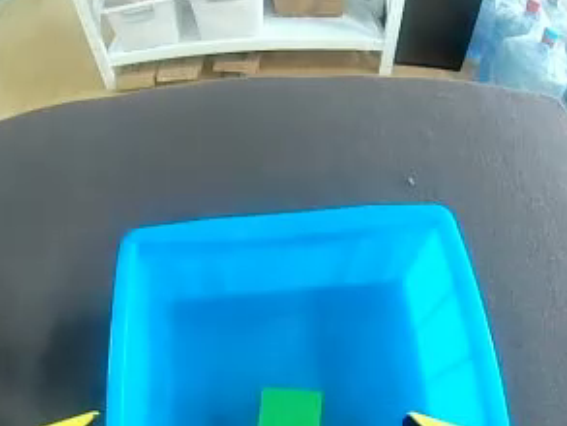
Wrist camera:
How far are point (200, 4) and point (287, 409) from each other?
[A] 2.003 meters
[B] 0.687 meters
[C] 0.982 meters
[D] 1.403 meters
D

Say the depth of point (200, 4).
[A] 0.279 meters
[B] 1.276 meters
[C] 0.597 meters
B

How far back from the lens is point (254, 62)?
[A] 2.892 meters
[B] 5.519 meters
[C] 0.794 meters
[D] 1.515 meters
D

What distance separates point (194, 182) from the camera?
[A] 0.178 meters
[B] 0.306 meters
B

